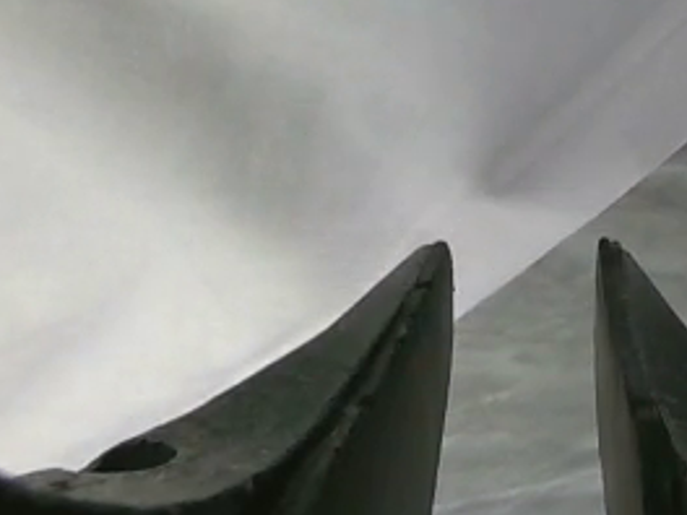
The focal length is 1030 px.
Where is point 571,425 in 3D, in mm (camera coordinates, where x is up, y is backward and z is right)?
(-42, -257, 57)

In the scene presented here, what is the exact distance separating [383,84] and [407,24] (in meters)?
0.012

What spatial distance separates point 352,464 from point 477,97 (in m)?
0.075

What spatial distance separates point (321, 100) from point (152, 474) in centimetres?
8.1

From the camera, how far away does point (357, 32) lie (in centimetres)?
13.5

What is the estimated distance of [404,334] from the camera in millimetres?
111

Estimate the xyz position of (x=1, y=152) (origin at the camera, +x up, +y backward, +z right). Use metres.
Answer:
(0.015, -0.154, -0.047)

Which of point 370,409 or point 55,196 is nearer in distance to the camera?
point 370,409

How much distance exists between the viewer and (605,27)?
135 mm

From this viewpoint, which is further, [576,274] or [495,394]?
[495,394]

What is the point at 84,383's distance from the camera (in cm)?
21.8

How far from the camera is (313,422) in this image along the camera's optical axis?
0.088 m

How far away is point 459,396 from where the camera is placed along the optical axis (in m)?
0.237

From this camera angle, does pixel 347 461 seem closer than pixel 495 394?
Yes

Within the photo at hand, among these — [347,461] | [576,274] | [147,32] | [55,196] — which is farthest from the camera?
[576,274]

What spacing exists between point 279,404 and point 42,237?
9.1 centimetres

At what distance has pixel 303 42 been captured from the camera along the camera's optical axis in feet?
0.448

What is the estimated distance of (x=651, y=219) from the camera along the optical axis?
0.178 metres

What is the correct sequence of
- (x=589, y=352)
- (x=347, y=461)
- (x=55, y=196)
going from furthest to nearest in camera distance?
(x=589, y=352)
(x=55, y=196)
(x=347, y=461)

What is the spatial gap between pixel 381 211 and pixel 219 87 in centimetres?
3.9

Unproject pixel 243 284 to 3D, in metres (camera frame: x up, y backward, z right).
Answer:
(-0.004, -0.189, -0.017)

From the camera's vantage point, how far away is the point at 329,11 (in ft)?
0.433
